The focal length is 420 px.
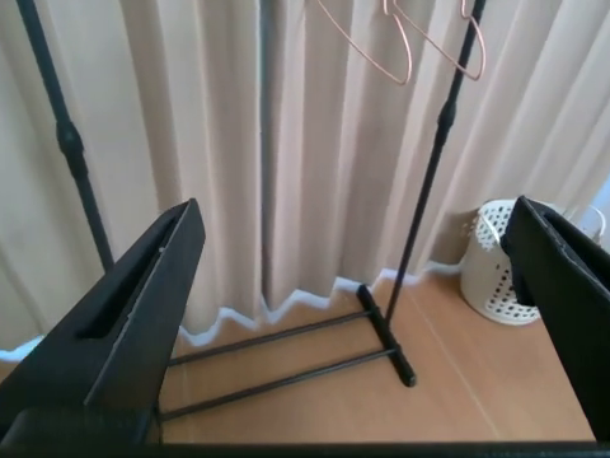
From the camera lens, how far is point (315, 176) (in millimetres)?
1187

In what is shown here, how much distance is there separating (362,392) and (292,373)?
0.748 feet

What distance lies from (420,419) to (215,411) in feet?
1.995

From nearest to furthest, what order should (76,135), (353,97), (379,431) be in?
(76,135) < (353,97) < (379,431)

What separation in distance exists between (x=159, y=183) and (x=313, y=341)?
0.734 meters

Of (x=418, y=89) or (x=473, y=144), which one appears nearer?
(x=418, y=89)

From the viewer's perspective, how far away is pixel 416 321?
150.8 cm

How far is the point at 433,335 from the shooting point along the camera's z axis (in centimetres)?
146.6

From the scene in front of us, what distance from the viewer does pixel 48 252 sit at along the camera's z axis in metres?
1.110

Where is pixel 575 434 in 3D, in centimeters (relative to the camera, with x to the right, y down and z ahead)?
(81.8, 62.3, 120.6)

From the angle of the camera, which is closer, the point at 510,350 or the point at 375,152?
the point at 375,152

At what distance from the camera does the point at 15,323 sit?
1243 millimetres

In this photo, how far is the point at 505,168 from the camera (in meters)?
1.417

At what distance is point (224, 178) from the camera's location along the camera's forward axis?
3.646 ft

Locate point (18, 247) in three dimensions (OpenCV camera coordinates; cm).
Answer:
(-69.6, 4.5, 104.7)

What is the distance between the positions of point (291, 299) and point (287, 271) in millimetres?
177

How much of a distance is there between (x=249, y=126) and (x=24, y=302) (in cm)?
81.2

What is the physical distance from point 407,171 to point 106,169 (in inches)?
31.98

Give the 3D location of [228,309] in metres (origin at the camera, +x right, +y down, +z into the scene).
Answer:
(-0.266, 0.281, 1.472)

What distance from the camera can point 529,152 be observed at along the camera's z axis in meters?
1.387

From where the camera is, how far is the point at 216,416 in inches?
47.90

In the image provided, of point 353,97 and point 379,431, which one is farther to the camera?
point 379,431

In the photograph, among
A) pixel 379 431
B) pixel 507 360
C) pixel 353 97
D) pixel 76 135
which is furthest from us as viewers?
pixel 507 360
